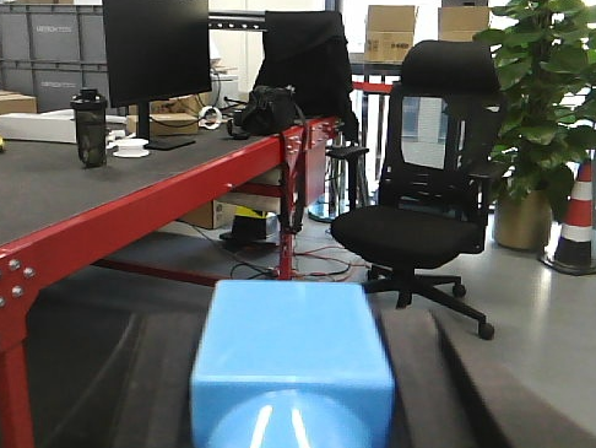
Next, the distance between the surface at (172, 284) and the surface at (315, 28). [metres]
1.226 m
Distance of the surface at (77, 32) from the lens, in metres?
2.243 m
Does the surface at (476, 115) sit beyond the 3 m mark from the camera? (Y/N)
N
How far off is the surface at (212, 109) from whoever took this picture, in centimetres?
224.9 cm
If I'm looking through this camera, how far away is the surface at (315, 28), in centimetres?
232.7 cm
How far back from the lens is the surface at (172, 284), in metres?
2.632 m
